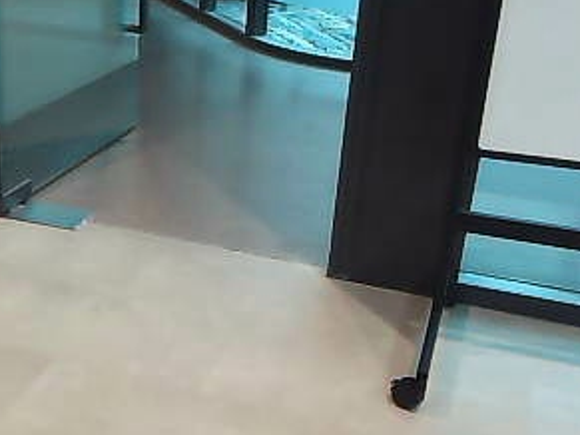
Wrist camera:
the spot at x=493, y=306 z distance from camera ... 2.24 m.
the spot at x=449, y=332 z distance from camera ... 2.13 m.
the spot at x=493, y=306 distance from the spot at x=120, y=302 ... 0.89 m.
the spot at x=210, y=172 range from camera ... 3.00 m.
